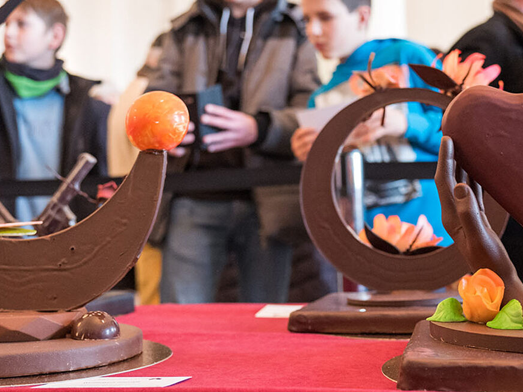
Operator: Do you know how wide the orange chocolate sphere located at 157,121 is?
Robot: 7 cm.
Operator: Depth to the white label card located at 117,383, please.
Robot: 113 cm.
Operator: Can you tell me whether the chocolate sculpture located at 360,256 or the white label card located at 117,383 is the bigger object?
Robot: The chocolate sculpture.
